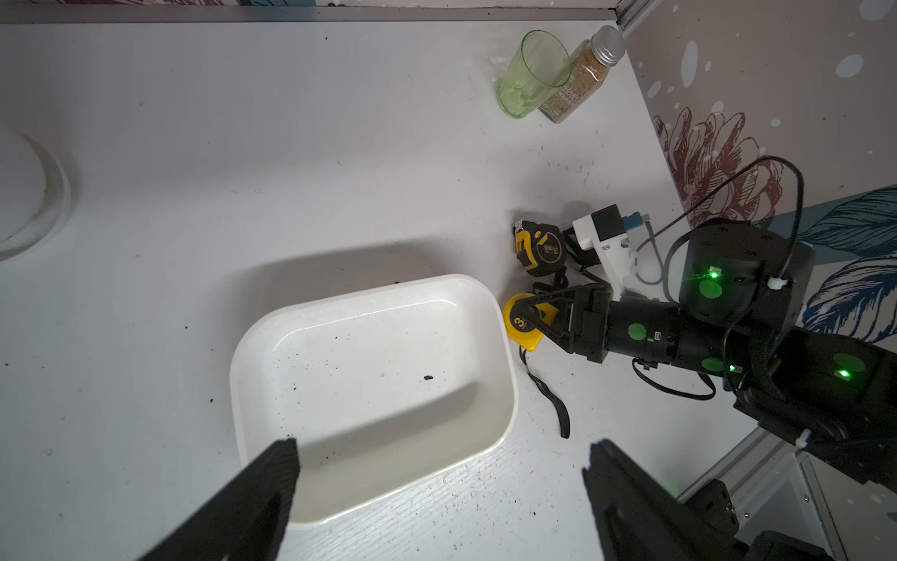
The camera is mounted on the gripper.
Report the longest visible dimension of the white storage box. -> ~9.7 in
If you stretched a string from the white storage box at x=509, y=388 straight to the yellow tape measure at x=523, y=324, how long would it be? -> ~3.1 in
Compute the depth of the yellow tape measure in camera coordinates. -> ~14.7 in
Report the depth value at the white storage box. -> ~12.8 in
